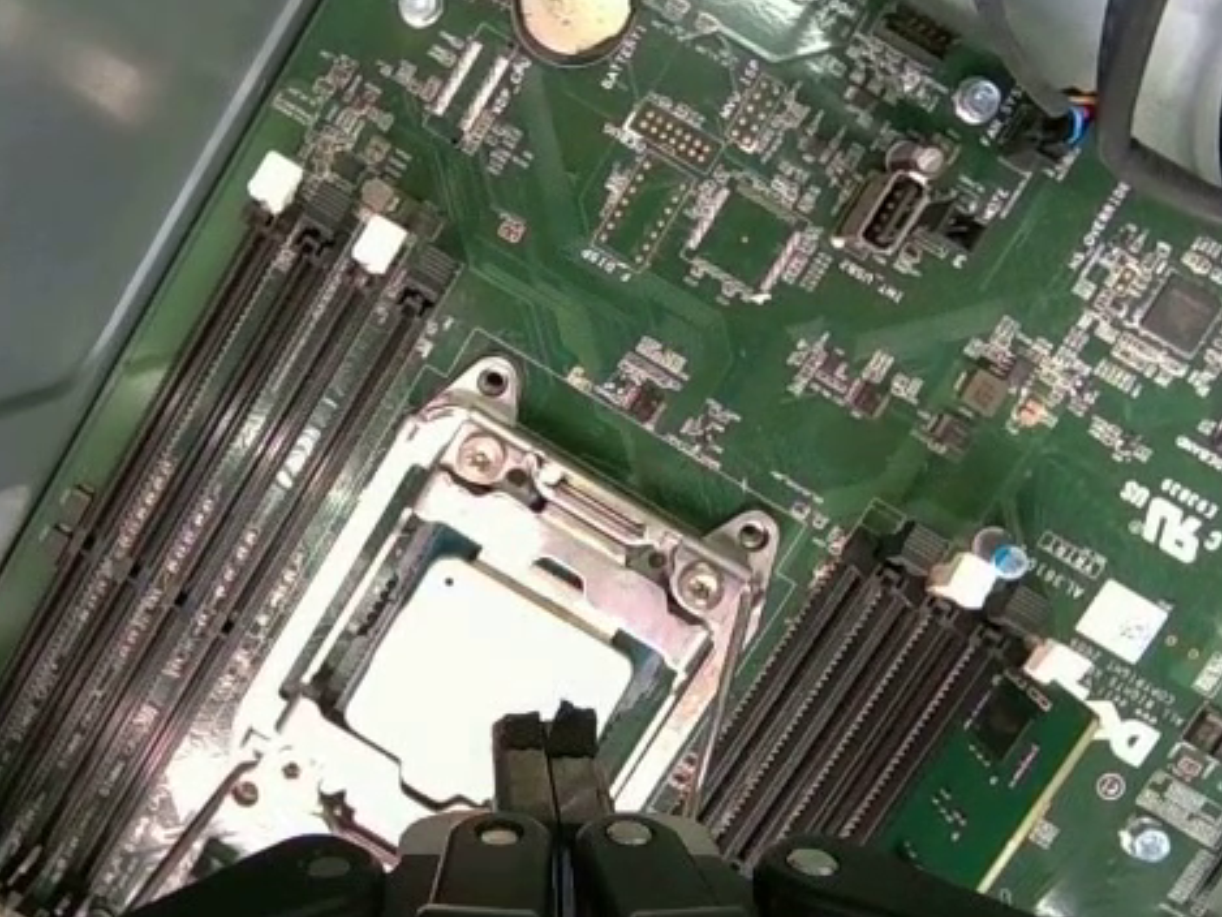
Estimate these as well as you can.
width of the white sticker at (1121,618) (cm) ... 1.3
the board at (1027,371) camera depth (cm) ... 18.5
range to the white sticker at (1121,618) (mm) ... 188
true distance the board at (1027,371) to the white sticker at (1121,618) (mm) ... 50
